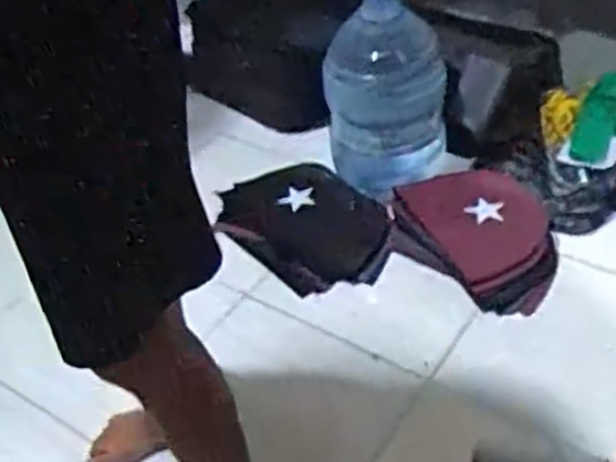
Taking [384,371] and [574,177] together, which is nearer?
[384,371]

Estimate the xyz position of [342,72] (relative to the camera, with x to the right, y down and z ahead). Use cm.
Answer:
(6.3, -29.2, 150.5)

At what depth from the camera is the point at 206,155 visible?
178.5cm

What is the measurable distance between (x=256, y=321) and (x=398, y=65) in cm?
52.9

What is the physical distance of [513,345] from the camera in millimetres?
1384

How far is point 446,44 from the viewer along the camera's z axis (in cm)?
165.5

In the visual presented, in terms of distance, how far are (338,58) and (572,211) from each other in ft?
1.76

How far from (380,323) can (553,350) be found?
297 millimetres

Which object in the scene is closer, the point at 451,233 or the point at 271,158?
the point at 451,233

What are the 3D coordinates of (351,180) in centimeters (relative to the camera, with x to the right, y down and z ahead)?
(8.6, -10.0, 162.7)

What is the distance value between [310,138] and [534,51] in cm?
50.8

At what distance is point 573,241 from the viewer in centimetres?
156.4

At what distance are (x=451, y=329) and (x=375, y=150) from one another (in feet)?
1.26

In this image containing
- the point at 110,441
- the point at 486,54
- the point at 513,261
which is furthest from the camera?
the point at 486,54

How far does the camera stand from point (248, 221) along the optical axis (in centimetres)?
164.2

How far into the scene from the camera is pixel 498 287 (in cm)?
145.1

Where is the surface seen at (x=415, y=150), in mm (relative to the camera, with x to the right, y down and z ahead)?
(204, -153, 1557)

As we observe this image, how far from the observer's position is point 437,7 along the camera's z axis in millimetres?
1649

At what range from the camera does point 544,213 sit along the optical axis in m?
1.50

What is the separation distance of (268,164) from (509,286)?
585mm

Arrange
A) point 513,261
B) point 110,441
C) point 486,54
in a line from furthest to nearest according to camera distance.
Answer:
point 486,54
point 513,261
point 110,441

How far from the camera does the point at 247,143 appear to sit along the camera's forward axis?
179.1 cm

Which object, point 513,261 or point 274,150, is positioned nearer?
point 513,261
